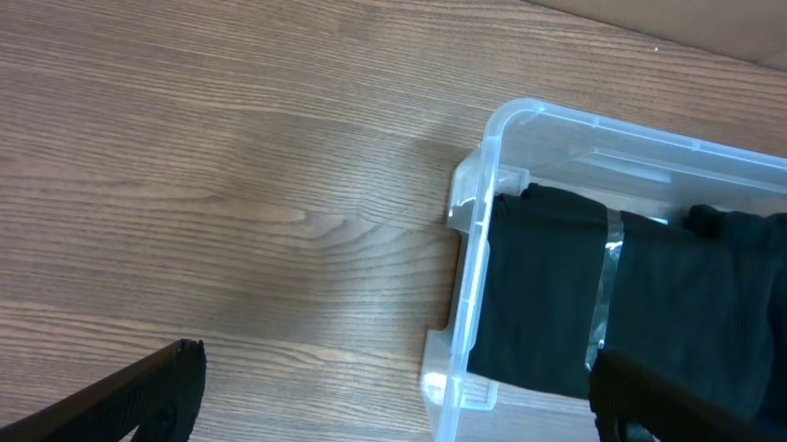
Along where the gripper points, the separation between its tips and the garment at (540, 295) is 19.0 centimeters.
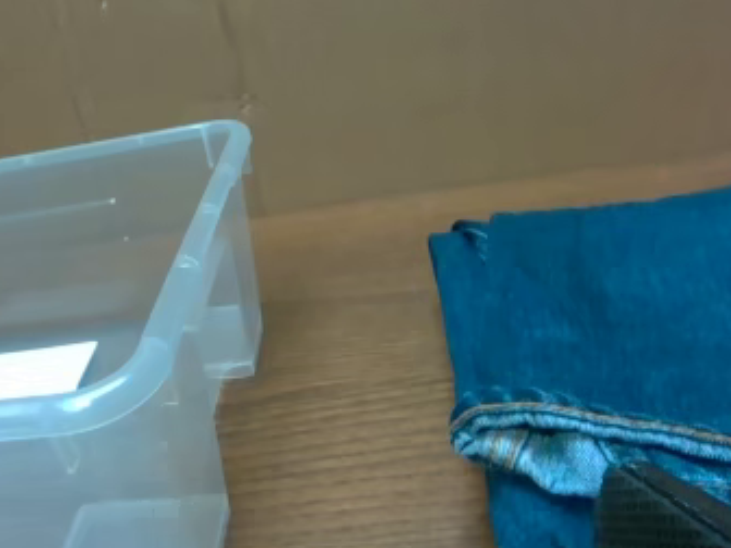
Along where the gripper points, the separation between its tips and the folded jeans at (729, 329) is 19.7 centimeters.
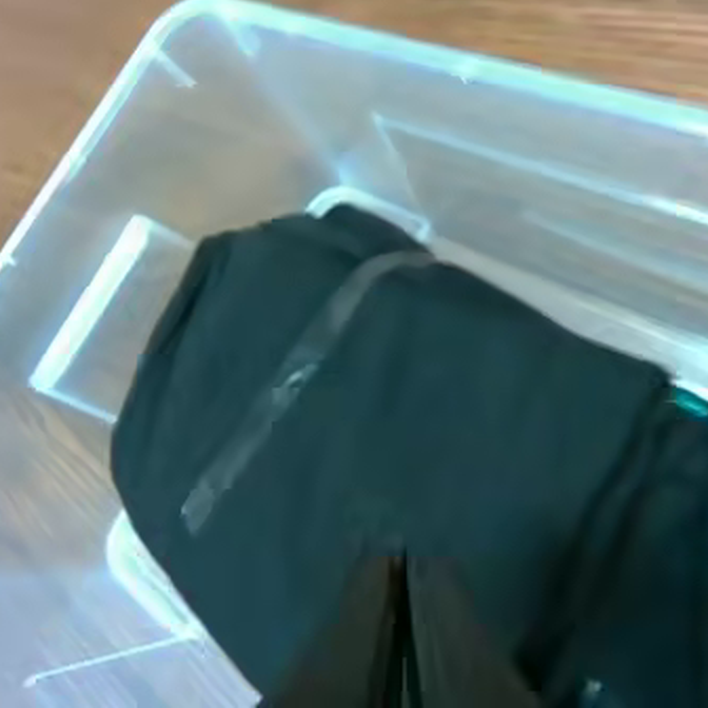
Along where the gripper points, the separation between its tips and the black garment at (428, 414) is 12.0 centimeters.
